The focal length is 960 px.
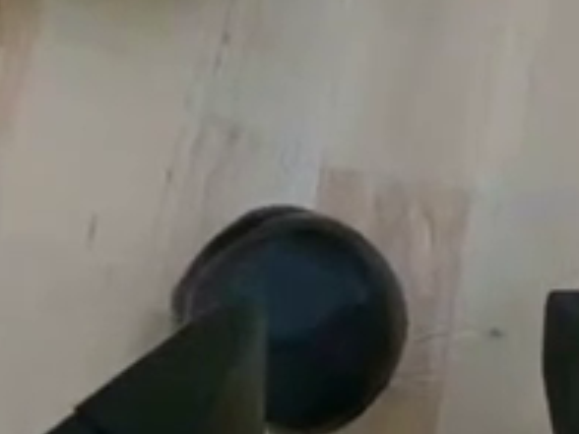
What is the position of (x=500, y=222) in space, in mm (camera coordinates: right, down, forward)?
(60, 1, 270)

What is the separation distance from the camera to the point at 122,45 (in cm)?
27.4

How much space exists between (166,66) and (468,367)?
12.0cm

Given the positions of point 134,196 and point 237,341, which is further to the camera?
point 134,196

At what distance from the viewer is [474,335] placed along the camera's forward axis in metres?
0.27

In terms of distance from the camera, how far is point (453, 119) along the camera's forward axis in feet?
0.90

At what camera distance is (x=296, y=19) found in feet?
0.91

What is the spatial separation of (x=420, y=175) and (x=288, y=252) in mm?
64

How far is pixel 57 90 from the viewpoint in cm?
27.2

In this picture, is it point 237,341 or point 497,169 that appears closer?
point 237,341

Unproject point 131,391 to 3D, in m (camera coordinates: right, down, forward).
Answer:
(-0.013, 0.014, 0.079)

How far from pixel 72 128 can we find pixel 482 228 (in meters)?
0.12

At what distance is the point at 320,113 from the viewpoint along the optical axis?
27.3 cm

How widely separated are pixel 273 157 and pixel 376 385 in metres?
0.08

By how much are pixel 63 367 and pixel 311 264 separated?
0.273 ft

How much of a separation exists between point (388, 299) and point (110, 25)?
0.380 ft

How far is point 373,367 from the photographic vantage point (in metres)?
0.22

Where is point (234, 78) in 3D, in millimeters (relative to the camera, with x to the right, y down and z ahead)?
(-16, -40, 274)

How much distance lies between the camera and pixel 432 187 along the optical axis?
271 mm

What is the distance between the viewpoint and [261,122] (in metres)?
0.27

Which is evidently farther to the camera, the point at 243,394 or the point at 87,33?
the point at 87,33
